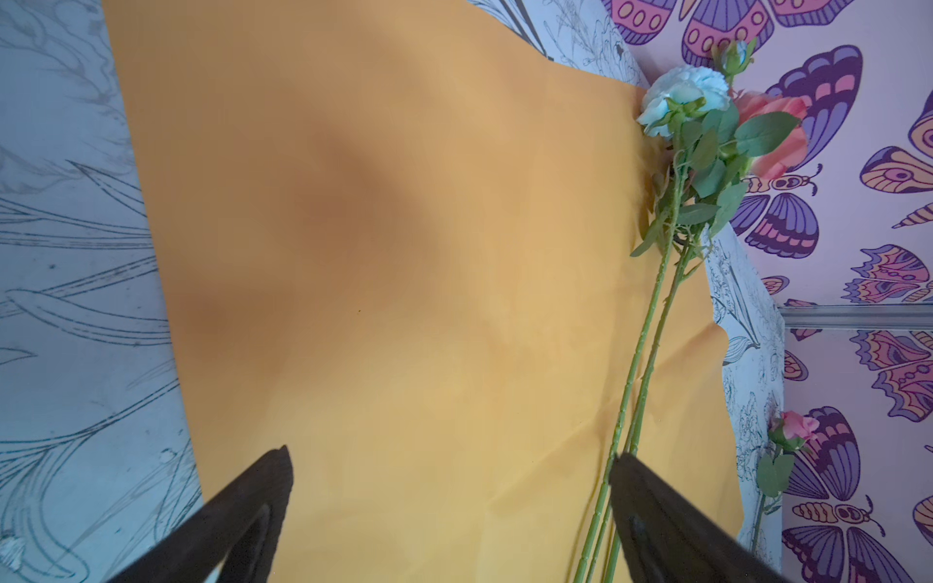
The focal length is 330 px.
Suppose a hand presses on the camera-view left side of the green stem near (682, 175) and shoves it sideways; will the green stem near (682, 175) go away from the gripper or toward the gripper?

Away from the gripper.

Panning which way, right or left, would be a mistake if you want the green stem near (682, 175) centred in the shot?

Left.

